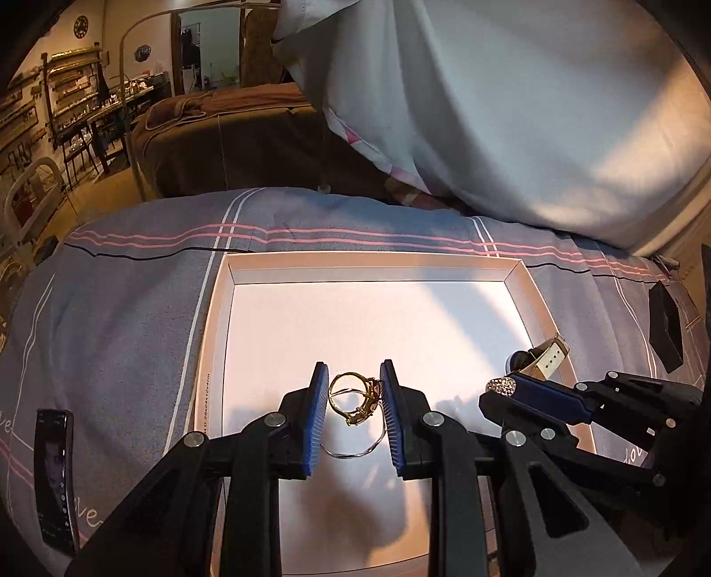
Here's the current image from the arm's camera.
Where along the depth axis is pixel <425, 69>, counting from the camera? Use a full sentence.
From where the picture was taken, pixel <425, 69> is about 24.4 cm away.
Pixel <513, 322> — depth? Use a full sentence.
The range from the camera to pixel <513, 322> is 25.1 cm.
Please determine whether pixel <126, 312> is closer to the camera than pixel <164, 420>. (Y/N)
N
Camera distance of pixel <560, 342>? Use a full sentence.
The camera sees pixel <560, 342> at a depth of 17.0 cm.
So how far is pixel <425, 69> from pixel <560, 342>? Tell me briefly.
Straight-line distance, pixel <425, 69> to pixel <560, 342>: 34.0 cm.
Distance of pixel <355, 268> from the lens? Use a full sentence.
From where the picture was taken, pixel <355, 268> is about 23.9 cm away.
